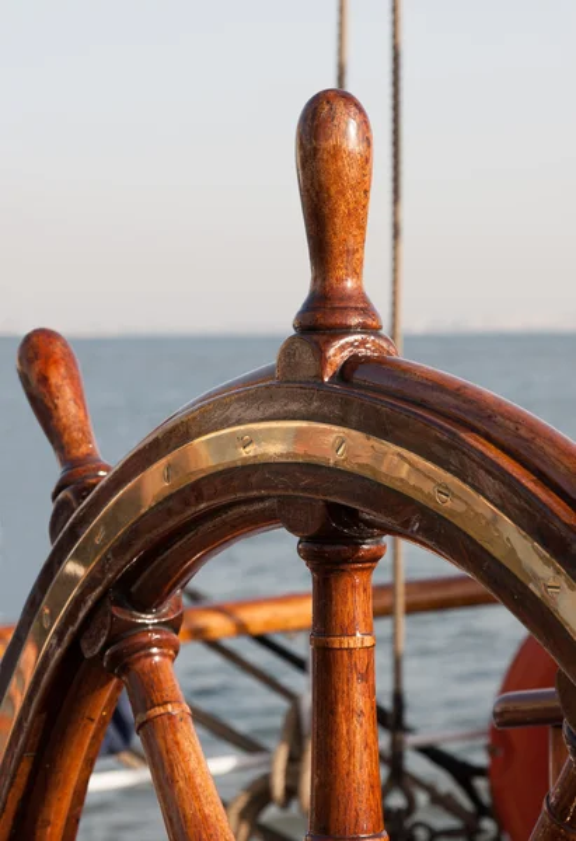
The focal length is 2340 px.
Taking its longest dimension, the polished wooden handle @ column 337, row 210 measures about 0.5ft.
